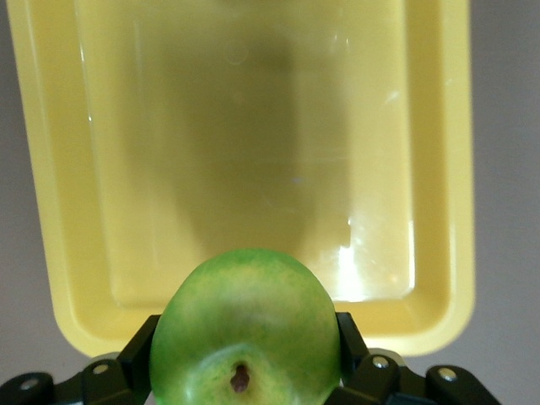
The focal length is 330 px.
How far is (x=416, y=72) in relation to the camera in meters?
0.20

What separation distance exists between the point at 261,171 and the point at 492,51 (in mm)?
162

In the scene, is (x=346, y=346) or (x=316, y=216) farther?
(x=316, y=216)

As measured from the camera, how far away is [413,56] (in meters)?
0.20

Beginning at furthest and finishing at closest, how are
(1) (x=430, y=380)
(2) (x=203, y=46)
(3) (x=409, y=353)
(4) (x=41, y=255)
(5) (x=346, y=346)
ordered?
(4) (x=41, y=255) → (2) (x=203, y=46) → (3) (x=409, y=353) → (5) (x=346, y=346) → (1) (x=430, y=380)

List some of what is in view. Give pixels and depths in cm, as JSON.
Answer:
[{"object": "yellow-green apple", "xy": [245, 324], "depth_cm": 11.4}]

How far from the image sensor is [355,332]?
130 millimetres

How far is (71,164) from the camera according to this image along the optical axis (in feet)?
0.71

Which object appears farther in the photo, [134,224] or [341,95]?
[134,224]

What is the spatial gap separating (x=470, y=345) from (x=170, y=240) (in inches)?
8.57

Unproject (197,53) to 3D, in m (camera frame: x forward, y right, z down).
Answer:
(0.216, -0.050, -0.100)

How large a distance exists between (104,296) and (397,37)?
263mm

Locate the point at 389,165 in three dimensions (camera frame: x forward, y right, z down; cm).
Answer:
(21.1, 7.6, -2.5)

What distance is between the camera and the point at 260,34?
21.1cm

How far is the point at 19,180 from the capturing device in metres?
0.24

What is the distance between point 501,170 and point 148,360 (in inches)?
8.87

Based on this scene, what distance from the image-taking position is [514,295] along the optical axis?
0.21 meters

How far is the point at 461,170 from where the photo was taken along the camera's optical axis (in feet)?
0.59
